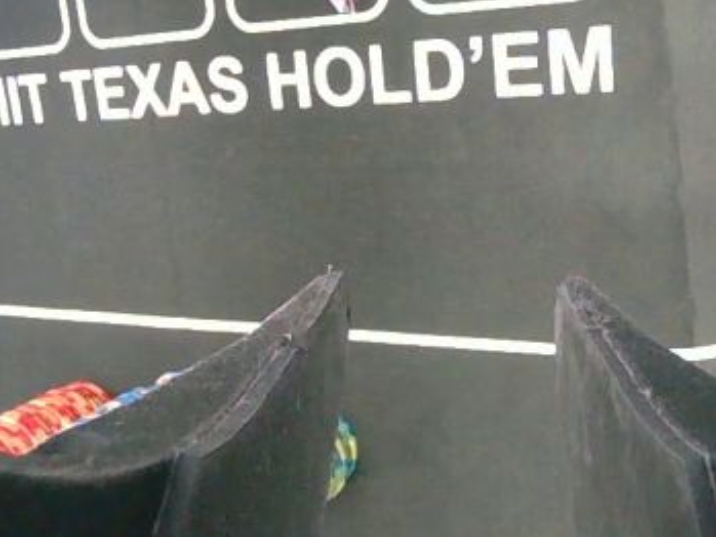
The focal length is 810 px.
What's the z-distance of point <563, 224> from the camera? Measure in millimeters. 281 millimeters.
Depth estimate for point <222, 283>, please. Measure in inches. 14.3 inches.
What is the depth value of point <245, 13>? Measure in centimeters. 31.8 centimeters.
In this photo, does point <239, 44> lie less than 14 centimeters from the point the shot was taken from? No.
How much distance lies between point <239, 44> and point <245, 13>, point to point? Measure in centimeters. 1.3 centimeters.
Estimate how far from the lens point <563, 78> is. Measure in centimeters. 26.5 centimeters.
